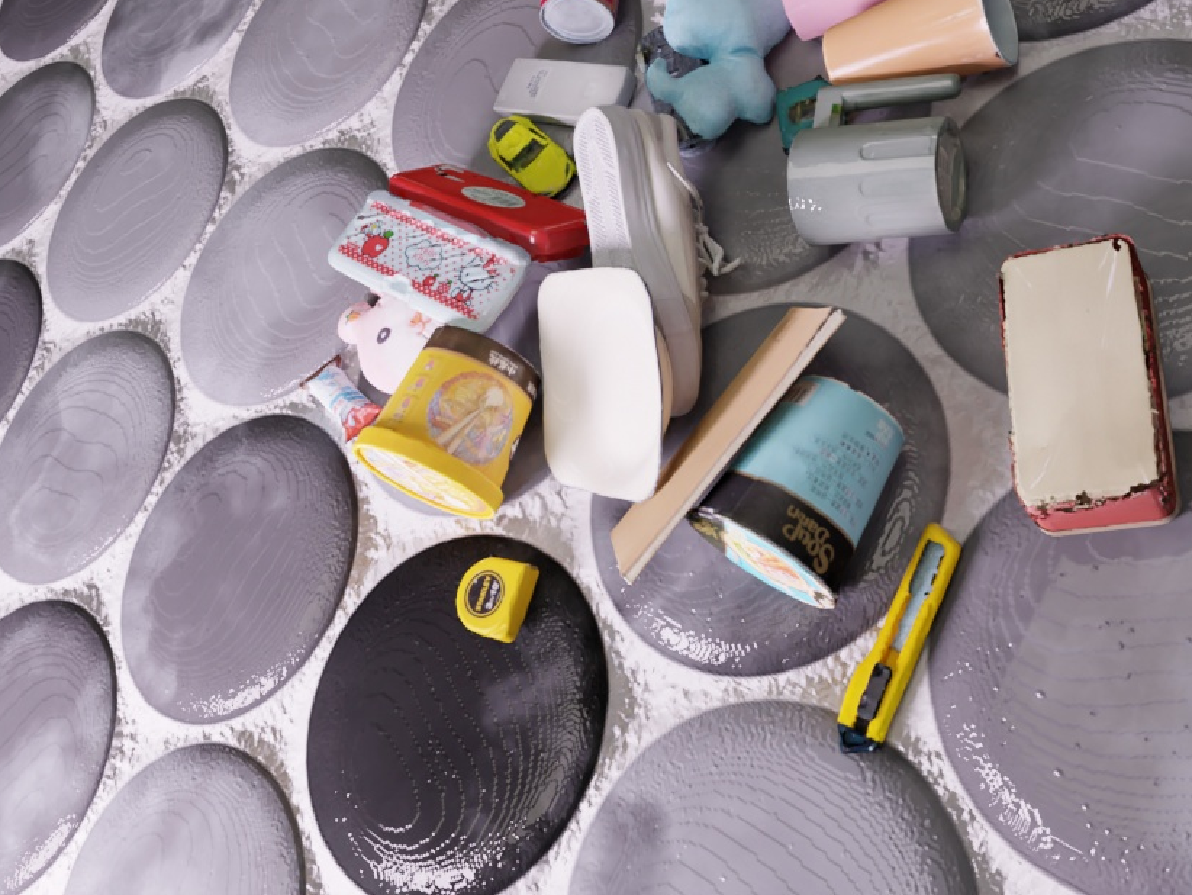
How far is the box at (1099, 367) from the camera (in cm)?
78.9
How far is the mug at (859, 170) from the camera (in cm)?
92.0
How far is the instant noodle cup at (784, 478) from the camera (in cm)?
84.6
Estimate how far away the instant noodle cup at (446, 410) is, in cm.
101.2
